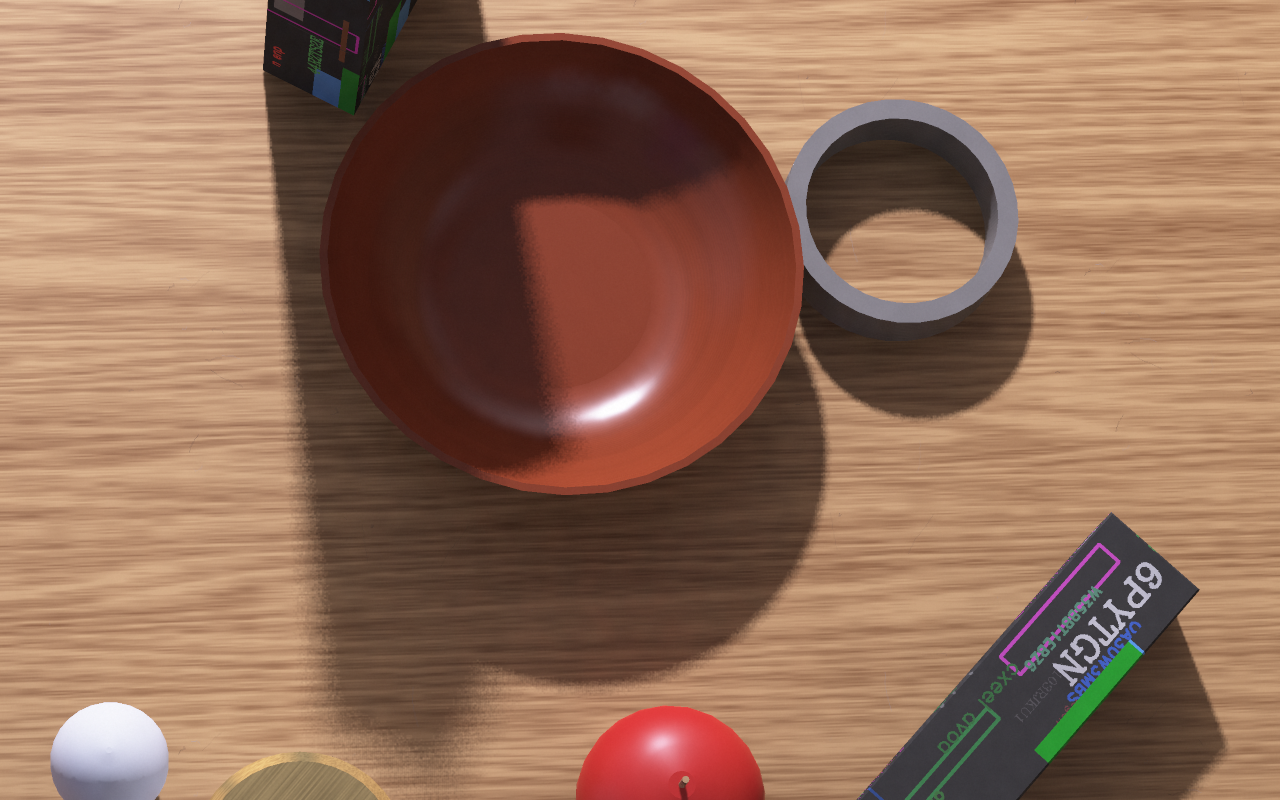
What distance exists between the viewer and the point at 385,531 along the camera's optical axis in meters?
1.412

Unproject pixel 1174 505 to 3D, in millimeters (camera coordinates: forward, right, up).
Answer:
(1454, 209, -41)

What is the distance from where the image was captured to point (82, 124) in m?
1.443

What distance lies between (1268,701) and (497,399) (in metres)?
0.319

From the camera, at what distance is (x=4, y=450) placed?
140.3cm

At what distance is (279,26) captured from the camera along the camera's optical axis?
140.8 centimetres

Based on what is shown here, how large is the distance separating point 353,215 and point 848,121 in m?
0.199

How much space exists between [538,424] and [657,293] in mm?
72

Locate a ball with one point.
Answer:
[109, 755]

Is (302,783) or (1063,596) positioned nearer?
(302,783)

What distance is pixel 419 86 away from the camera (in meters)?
1.419

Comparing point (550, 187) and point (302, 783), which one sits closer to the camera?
point (302, 783)

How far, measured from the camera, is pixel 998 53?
1499mm

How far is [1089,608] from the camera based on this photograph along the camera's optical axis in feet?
4.589

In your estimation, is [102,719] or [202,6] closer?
[102,719]

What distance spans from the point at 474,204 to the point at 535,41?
0.069m

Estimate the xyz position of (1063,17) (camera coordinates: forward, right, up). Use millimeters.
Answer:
(1507, 171, 155)

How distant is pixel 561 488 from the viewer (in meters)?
1.379
